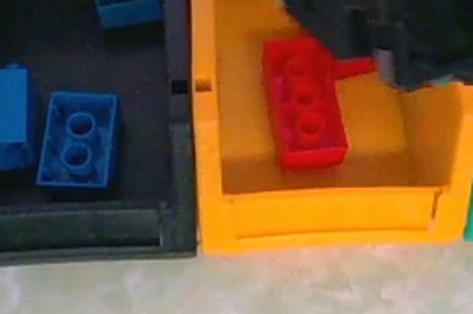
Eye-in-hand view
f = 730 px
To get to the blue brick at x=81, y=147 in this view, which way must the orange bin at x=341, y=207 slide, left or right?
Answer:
Left.
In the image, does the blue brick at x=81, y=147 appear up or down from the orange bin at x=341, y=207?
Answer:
Up.
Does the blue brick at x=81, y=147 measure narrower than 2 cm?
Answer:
No.
